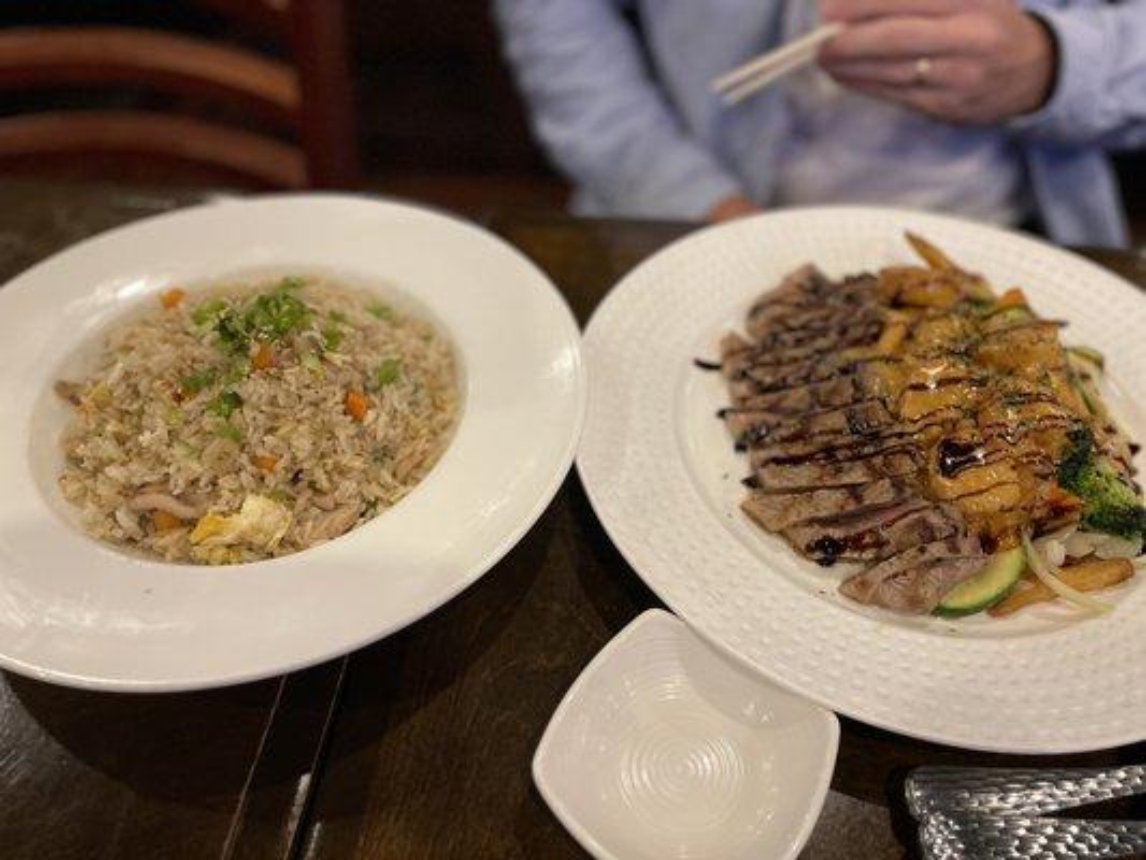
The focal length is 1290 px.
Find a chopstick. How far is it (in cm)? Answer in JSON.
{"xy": [772, 65], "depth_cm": 77.3}
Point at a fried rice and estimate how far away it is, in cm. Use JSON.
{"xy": [254, 420], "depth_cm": 58.4}
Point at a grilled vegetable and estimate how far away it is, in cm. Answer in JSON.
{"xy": [1071, 579], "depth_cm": 58.5}
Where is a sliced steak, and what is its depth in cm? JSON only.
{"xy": [822, 502], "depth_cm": 60.2}
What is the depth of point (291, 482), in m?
0.580
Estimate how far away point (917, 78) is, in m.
0.790
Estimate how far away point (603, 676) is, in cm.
53.7
